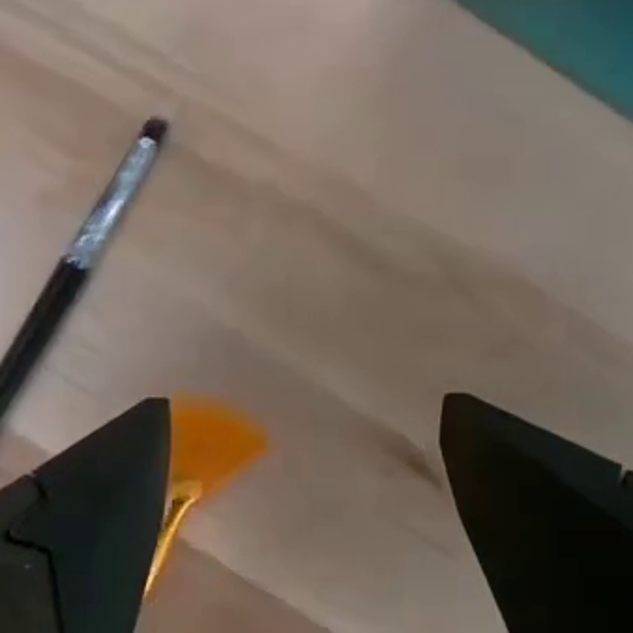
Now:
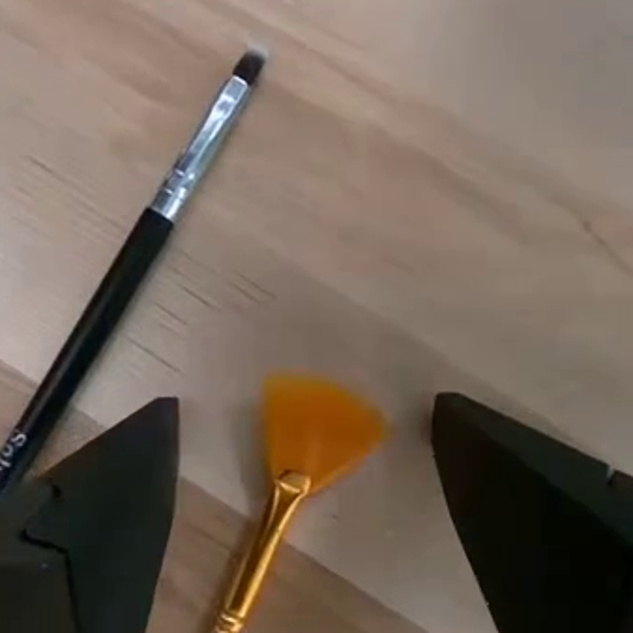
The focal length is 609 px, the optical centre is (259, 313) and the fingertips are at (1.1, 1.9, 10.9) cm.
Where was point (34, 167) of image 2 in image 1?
out of view
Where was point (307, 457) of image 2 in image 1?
[198, 467]
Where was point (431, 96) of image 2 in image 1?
[320, 158]
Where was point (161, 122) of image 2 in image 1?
[79, 177]
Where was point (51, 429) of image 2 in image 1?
out of view
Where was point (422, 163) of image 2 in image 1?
[307, 216]
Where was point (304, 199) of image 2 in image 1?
[201, 245]
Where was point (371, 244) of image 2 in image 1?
[259, 284]
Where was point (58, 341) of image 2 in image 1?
out of view
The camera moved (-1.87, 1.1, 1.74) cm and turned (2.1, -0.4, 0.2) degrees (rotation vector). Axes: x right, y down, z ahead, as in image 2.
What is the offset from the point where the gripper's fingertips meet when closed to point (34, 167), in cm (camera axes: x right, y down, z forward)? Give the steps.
Match in image 1: out of view, so can't triangulate
Estimated depth: about 10.7 cm
Right of the camera = (x - centre x) * depth / focal length = (34 - 259) * 10.7 / 609 = -4.0 cm
Down from the camera = (y - centre y) * depth / focal length = (167 - 313) * 10.7 / 609 = -2.6 cm
Offset = (right, down, depth) - fingertips = (-4.0, -2.6, 10.7) - (1.1, 1.9, 10.9) = (-5.1, -4.5, -0.2) cm
Would the fingertips close on that exact spot? no
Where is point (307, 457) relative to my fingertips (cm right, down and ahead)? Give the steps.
Match in image 1: (198, 467)
Lens distortion: small
With the camera's turn undone = (198, 467) rotated by (-2.1, 0.4, -0.2) degrees = (202, 491)
Shift in x = 202 - 307 = -105 px
Pixels from centre = 202 - 259 = -57 px
Depth = (focal length * move right - pixels from centre * move ahead) / shift = (609 * (-1.87) - (-57) * 1.74) / (-105) = (-1138.83 - (-99.18)) / (-105) = -1039.65 / (-105) = 9.9 cm
Right of the camera = (x - centre x) * depth / focal length = (307 - 259) * 9.9 / 609 = 0.8 cm
Down from the camera = (y - centre y) * depth / focal length = (457 - 313) * 9.9 / 609 = 2.3 cm
Offset = (right, down, depth) - fingertips = (0.8, 2.3, 9.9) - (1.1, 1.9, 10.9) = (-0.3, 0.4, -1.0) cm
Would the fingertips close on that exact spot? yes
